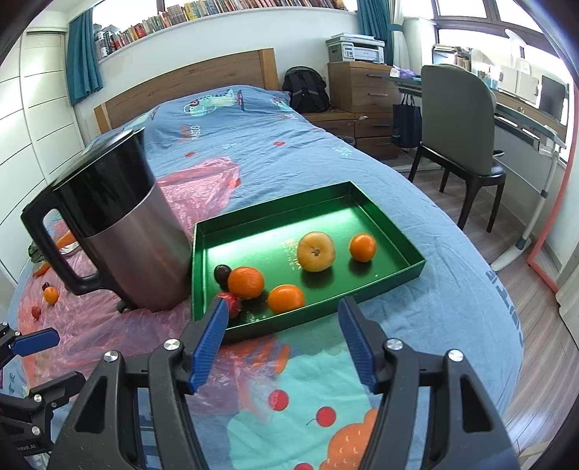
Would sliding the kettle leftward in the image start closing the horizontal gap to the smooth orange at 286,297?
no
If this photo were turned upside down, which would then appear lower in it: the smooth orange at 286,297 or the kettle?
the kettle
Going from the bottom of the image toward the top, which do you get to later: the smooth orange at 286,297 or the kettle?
the kettle
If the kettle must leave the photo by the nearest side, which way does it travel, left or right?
left
